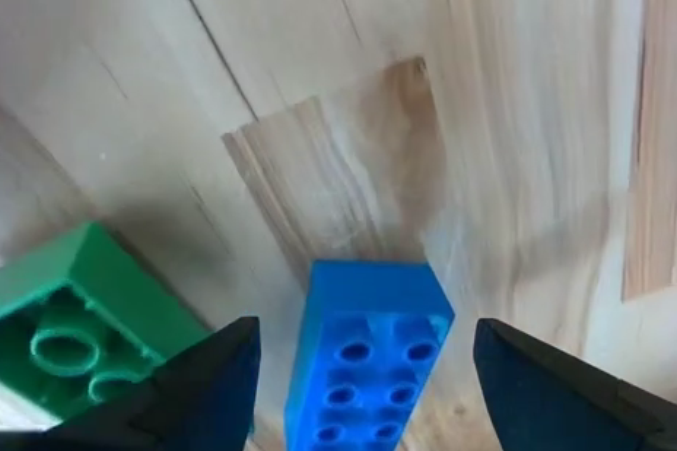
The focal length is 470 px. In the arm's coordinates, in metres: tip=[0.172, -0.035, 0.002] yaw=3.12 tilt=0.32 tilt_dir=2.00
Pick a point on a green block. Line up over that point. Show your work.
Green block: at (60, 336)
Where the gripper would land: (376, 342)
Gap right in the picture ~ -0.067 m
Gap up in the picture ~ 0.011 m
Picture right, in the arm's axes = (cos(yaw), sin(yaw)) = (cos(3.12), sin(3.12)) = (-1.000, 0.022)
Picture up, in the arm's axes = (-sin(yaw), cos(yaw)) = (-0.022, -1.000)
Move = gap right * picture right + gap up * picture up = -0.067 * (-1.000, 0.022) + 0.011 * (-0.022, -1.000) = (0.067, -0.012) m
Target = tip + move = (0.172, -0.035) + (0.067, -0.012) = (0.239, -0.047) m
Distance to move = sqrt(0.067**2 + (-0.012)**2) = 0.068 m
Lined up before the move (within 0.02 m)? 0.068 >= 0.02, so no
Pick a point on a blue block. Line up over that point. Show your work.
Blue block: at (362, 364)
Where the gripper would land: (376, 342)
Gap right in the picture ~ -0.004 m
Gap up in the picture ~ -0.006 m
Picture right, in the arm's axes = (cos(yaw), sin(yaw)) = (cos(3.12), sin(3.12)) = (-1.000, 0.022)
Picture up, in the arm's axes = (-sin(yaw), cos(yaw)) = (-0.022, -1.000)
Move = gap right * picture right + gap up * picture up = -0.004 * (-1.000, 0.022) + (-0.006) * (-0.022, -1.000) = (0.004, 0.006) m
Target = tip + move = (0.172, -0.035) + (0.004, 0.006) = (0.176, -0.029) m
Distance to move = sqrt(0.004**2 + 0.006**2) = 0.007 m
Lined up before the move (within 0.02 m)? 0.007 < 0.02, so yes
